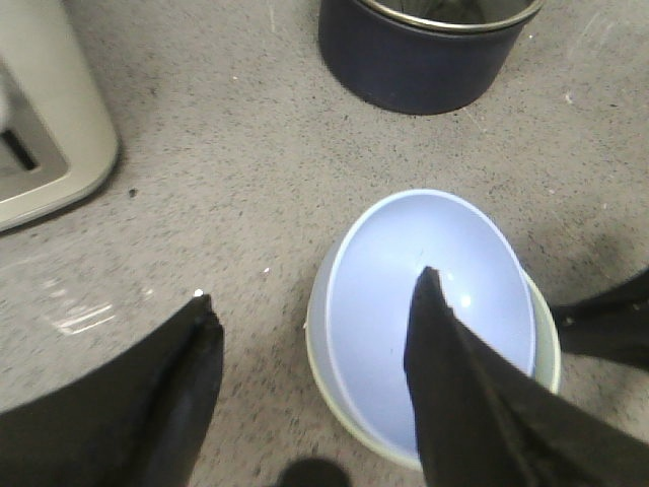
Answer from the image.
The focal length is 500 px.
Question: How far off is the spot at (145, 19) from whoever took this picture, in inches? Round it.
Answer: 17

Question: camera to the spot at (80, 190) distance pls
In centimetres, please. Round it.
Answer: 32

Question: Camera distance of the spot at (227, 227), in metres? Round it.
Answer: 0.35

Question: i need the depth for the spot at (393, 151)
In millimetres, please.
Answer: 394

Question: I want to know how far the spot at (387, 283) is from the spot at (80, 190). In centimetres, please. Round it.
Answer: 20

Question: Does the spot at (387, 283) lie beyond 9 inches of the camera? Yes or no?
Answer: yes

